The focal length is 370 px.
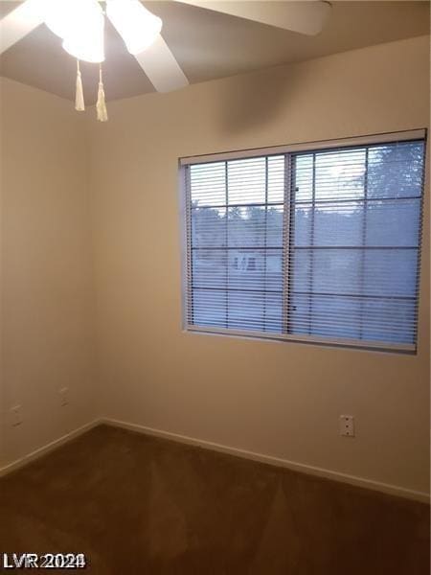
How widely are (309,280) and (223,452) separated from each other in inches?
52.1

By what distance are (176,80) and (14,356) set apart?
190 centimetres

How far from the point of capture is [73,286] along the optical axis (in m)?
2.75

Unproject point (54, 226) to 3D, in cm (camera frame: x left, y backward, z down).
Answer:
(112, -257, -42)

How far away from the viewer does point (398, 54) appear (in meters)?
1.91

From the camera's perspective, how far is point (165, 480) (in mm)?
2264

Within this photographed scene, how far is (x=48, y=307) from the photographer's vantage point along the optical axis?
2574 millimetres

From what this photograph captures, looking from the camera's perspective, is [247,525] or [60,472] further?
[60,472]

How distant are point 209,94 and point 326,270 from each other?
1344mm

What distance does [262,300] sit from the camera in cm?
242

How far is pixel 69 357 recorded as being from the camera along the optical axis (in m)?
2.76

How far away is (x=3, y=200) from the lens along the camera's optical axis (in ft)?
7.36

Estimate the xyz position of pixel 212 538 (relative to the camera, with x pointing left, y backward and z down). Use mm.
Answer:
(16, -1821, 1231)

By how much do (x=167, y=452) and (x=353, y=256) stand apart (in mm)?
1792

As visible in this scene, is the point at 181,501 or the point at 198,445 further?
the point at 198,445

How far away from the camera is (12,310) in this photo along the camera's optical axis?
7.70 feet

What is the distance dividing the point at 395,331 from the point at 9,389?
7.79 ft

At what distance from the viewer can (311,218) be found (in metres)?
2.24

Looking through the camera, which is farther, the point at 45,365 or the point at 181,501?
the point at 45,365

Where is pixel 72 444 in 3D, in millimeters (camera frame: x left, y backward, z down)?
(1050, -2717, 1148)

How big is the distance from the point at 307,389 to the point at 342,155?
1.41 meters
